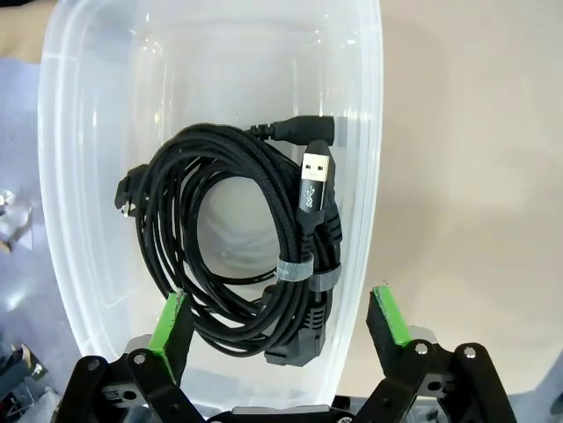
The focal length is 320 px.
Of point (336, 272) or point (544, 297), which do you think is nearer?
point (336, 272)

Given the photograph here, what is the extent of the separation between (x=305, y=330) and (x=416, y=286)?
0.516 feet

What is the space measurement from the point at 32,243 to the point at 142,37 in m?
1.82

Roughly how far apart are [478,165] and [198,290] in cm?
27.8

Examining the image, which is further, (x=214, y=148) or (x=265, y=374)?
(x=265, y=374)

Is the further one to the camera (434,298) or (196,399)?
(196,399)

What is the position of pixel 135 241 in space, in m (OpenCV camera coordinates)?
(-0.143, 0.025, 0.291)

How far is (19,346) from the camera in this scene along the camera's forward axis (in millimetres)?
1771

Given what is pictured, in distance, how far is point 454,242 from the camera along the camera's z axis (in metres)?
0.28

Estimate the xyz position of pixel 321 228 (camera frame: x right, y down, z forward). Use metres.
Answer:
(0.022, 0.006, 0.168)

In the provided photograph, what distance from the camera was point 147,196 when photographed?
0.23 meters

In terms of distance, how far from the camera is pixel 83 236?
21.7 centimetres

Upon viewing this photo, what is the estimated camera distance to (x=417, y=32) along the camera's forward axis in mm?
226

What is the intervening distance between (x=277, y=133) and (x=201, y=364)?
0.29 m

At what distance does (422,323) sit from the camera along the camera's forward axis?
30.3 centimetres

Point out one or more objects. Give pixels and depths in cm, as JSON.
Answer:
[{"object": "bin", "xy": [369, 132], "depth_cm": 15.2}]

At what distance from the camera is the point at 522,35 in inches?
8.19

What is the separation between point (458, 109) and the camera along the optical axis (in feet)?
0.79
